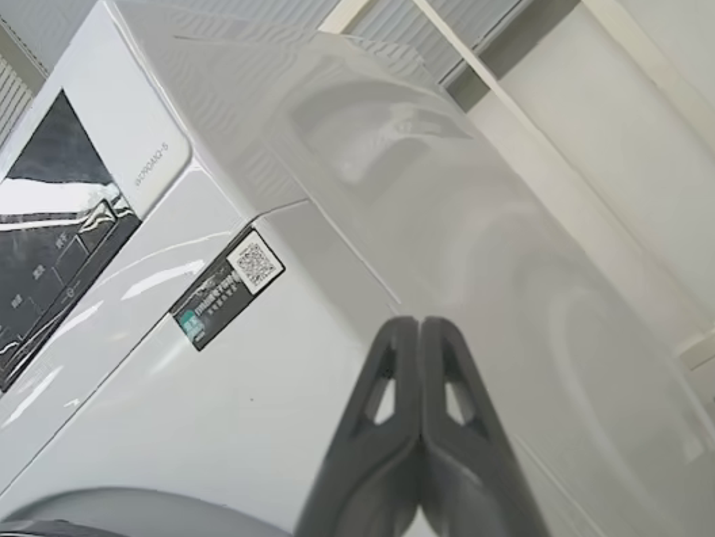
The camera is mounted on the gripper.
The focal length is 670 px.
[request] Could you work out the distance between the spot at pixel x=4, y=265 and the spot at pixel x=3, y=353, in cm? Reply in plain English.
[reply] The spot at pixel x=4, y=265 and the spot at pixel x=3, y=353 sit about 5.0 cm from each other.
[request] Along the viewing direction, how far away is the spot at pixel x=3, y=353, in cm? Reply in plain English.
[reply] The camera sees the spot at pixel x=3, y=353 at a depth of 39.4 cm.
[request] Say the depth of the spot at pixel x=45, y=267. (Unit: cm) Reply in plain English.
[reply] In camera coordinates, the spot at pixel x=45, y=267 has a depth of 37.2 cm.
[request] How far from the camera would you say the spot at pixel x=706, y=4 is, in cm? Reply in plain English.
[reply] Along the camera's viewing axis, the spot at pixel x=706, y=4 is 91.4 cm out.
